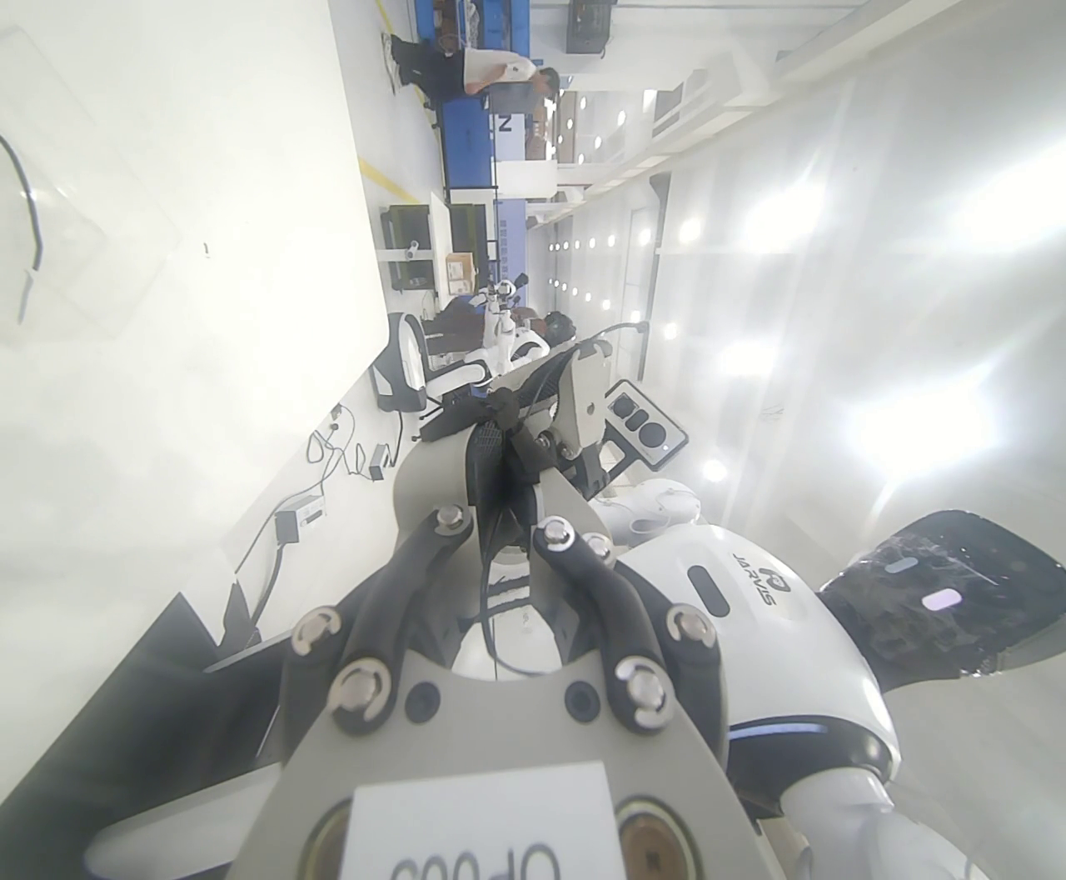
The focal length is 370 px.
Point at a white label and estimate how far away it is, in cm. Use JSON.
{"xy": [542, 823], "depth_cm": 4.8}
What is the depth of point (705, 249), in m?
4.710
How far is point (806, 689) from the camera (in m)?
0.373
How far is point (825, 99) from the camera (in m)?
3.533
